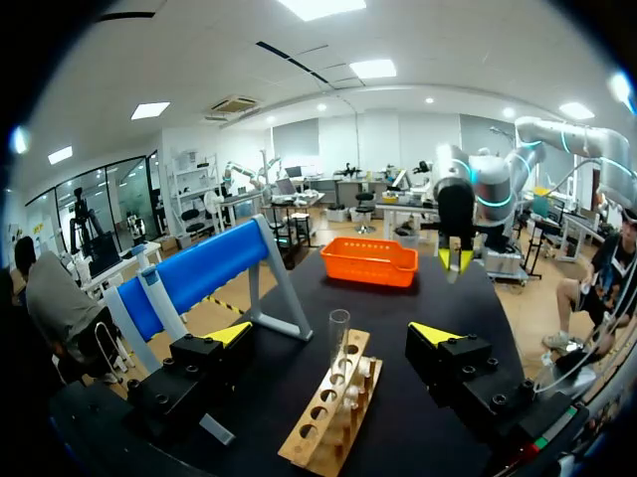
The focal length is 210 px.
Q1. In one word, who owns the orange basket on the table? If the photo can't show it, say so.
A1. Unknown

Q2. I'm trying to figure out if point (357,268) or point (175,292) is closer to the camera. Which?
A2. point (175,292)

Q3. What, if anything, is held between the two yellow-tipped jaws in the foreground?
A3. The jaws aren't holding anything.

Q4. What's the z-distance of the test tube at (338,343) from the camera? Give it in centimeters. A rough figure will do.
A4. 21 cm

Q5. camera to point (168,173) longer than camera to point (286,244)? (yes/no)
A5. yes

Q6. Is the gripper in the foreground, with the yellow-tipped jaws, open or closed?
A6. Wide open

